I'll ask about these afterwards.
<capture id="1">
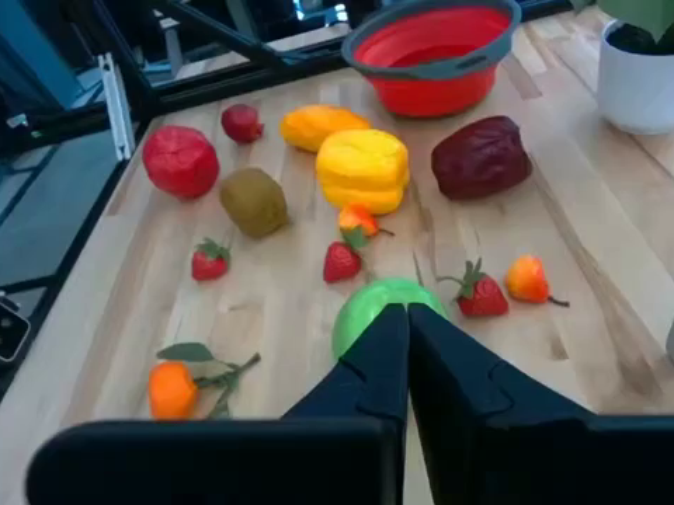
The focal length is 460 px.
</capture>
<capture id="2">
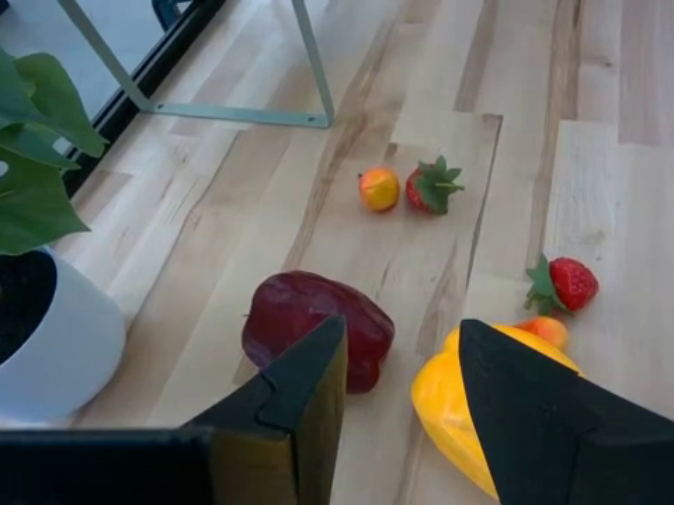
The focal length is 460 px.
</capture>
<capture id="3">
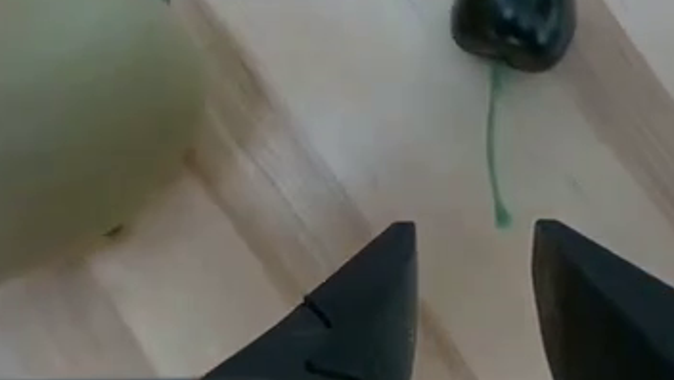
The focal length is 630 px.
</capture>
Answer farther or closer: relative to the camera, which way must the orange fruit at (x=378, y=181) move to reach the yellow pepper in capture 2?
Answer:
Closer.
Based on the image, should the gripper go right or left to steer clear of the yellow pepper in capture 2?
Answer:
Left.
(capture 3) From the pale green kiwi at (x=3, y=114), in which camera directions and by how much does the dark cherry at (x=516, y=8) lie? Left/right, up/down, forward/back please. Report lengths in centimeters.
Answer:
Right: 8.4 centimetres, up: 2.2 centimetres, forward: 2.6 centimetres.
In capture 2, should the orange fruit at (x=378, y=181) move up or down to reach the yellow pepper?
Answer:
Down.
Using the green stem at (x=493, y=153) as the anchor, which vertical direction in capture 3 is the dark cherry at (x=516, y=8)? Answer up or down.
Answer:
Up.
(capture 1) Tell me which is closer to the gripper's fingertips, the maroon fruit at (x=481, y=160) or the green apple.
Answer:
The green apple.
